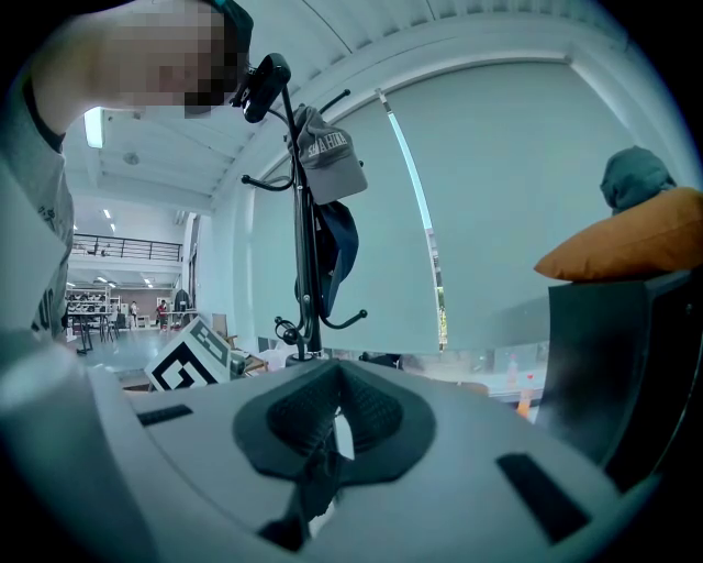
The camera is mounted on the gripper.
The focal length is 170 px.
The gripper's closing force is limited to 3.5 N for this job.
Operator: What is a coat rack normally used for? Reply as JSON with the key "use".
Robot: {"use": "hanging coats, hats and other clothing"}
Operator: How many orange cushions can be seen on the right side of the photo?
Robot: One
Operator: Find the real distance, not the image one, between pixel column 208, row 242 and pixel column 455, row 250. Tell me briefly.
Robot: approx 311.2 cm
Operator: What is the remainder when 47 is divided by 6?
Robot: 5
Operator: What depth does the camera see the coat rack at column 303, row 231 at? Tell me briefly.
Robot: It's roughly 33.2 cm from the lens.
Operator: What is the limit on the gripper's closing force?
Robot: 3.5 N
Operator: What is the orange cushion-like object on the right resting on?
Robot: A black box-like stand
